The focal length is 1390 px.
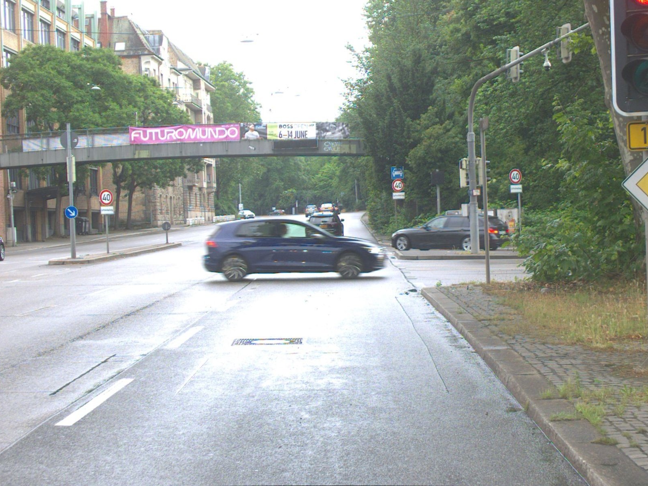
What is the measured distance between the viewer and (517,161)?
64.6 m

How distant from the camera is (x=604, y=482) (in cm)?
744

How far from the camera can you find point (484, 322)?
17352mm

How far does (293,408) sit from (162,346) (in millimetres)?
5803

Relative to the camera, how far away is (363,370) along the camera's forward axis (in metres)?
13.2

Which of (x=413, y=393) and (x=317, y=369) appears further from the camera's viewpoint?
(x=317, y=369)

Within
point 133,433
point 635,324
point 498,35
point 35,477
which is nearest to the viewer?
point 35,477

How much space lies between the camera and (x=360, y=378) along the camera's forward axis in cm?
1276

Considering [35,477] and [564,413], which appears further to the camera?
[564,413]

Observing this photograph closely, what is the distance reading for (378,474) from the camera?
317 inches

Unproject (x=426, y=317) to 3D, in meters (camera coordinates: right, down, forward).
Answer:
(1.45, 1.05, 19.58)

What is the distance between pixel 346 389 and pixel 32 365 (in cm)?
390

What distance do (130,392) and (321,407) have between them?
1.94 metres

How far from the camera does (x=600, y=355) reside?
43.1ft

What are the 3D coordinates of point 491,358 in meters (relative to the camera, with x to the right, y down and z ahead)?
(1.71, 1.17, 14.18)

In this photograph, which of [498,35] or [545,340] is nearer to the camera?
[545,340]

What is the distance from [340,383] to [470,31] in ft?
204

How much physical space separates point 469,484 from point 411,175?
57.7 metres

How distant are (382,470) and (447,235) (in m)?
43.4

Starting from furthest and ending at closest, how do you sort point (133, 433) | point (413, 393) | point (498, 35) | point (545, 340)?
point (498, 35) → point (545, 340) → point (413, 393) → point (133, 433)

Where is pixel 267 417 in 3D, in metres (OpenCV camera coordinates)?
(-0.42, 1.29, 10.31)

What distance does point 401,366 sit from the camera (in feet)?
45.4

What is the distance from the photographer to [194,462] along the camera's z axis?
854 cm
